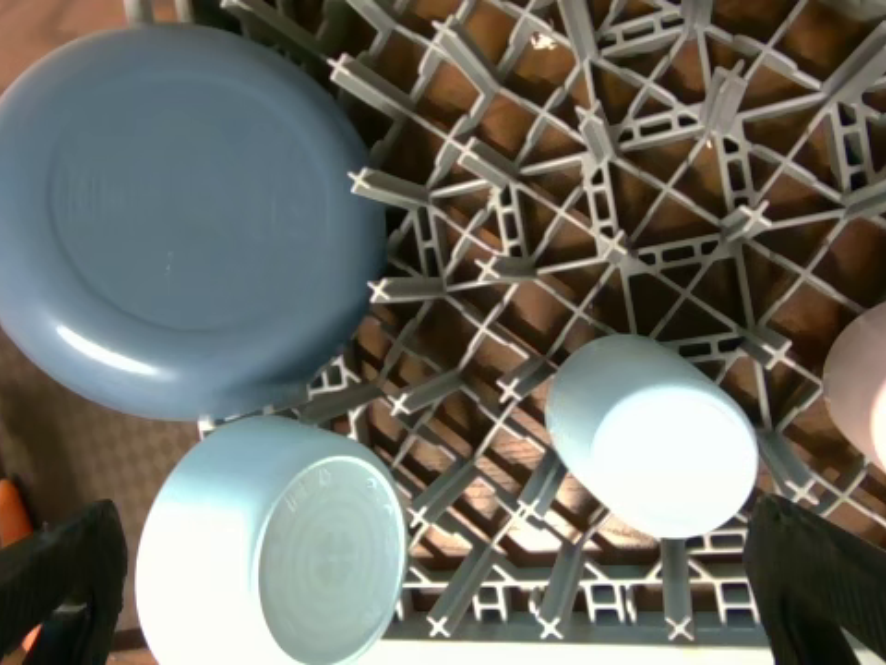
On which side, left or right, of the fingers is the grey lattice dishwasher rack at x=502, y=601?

I'm going with right.

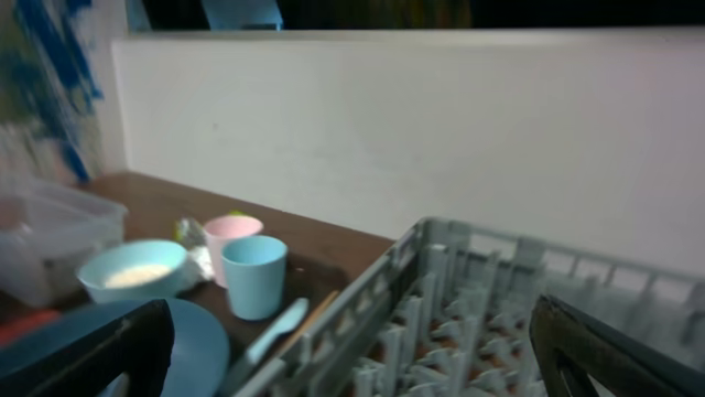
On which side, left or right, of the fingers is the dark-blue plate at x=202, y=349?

I'm going with left.

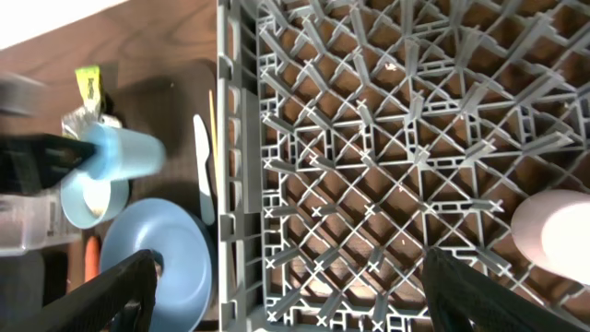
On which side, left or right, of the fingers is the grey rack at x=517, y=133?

I'm going with right.

